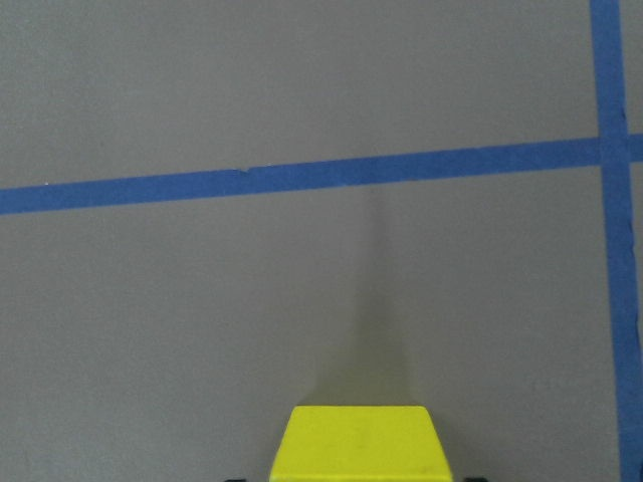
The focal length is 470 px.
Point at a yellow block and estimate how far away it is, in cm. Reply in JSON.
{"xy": [334, 444], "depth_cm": 14.2}
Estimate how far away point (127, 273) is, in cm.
18.0
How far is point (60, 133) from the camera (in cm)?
18.0
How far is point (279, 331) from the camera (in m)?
0.18
